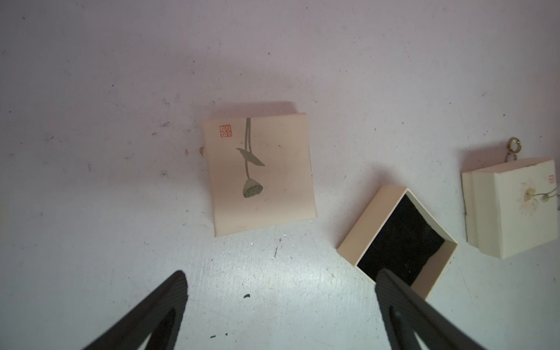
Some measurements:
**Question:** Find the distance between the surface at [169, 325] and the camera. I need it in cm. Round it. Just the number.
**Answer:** 8

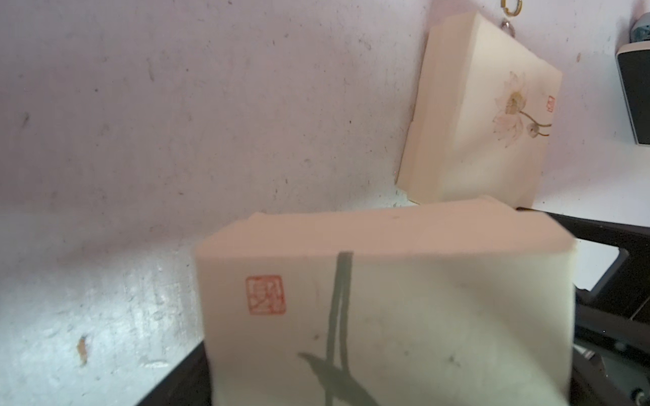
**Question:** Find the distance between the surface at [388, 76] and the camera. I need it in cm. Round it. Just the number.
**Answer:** 16

